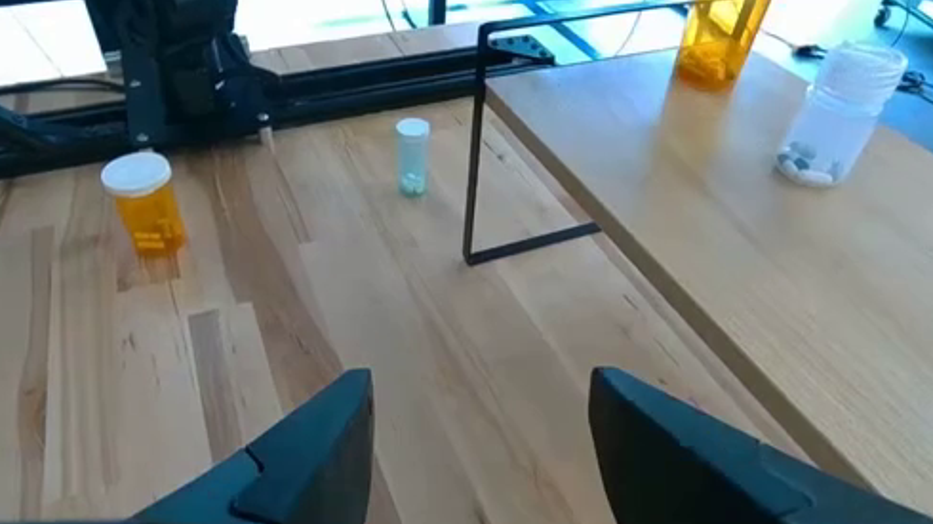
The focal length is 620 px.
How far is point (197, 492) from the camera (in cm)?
6.3
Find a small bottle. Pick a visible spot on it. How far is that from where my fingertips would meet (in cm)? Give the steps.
Where the fingertips would meet: at (495, 394), depth: about 10.9 cm
Small bottle: at (136, 178), depth: about 42.5 cm
Forward = object depth - fingertip depth = 42.5 - 10.9 = 31.6 cm
Right of the fingertips: about -21.8 cm
Down from the fingertips: about -9.5 cm
Total distance = sqrt(forward^2 + right^2 + down^2) = sqrt(31.6^2 + (-21.8)^2 + (-9.5)^2) = 39.5 cm
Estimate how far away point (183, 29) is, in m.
0.498
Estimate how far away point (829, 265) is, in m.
0.254
